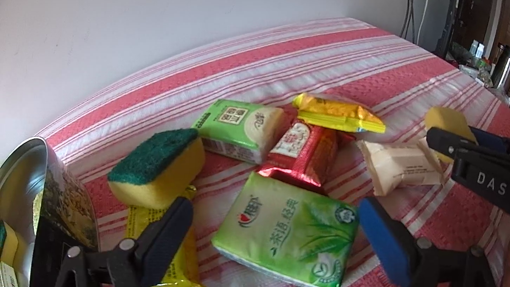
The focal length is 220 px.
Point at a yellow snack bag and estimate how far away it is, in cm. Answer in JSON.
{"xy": [337, 113], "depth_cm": 13.8}
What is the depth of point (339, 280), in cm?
8.2
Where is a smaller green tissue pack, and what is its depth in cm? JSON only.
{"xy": [242, 133], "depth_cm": 15.6}
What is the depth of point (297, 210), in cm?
10.9
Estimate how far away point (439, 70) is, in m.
0.278
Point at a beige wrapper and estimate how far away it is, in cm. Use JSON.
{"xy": [400, 168], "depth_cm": 12.9}
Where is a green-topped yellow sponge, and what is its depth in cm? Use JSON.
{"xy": [158, 168], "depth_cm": 10.9}
